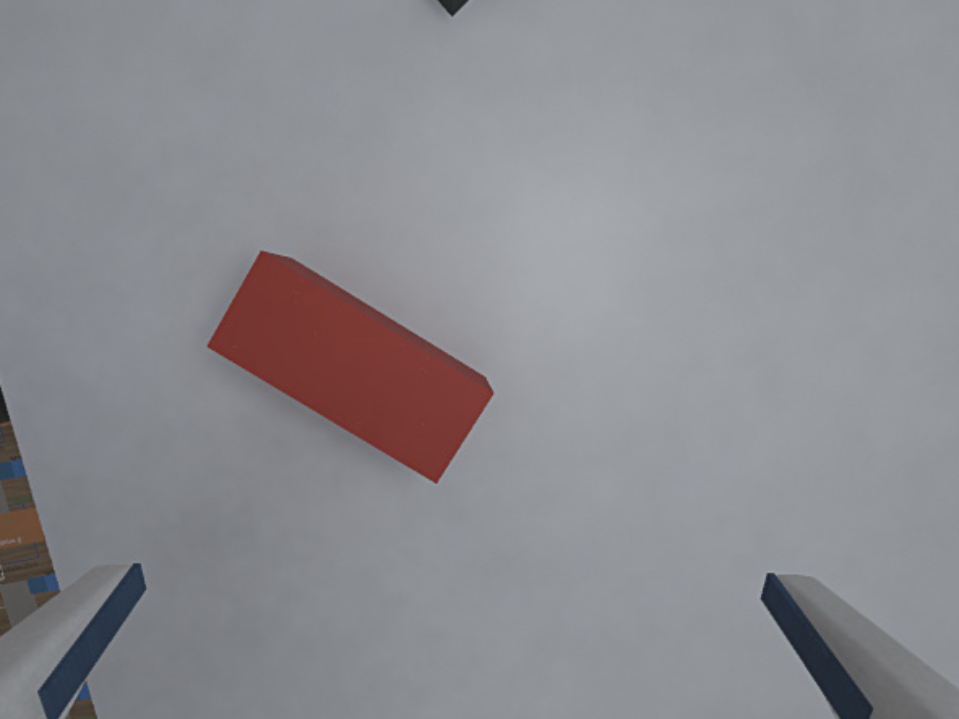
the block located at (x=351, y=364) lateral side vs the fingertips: left
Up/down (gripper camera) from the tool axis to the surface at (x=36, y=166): up
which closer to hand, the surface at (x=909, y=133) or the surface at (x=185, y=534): the surface at (x=185, y=534)
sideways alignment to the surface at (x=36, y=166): left: 23 centimeters
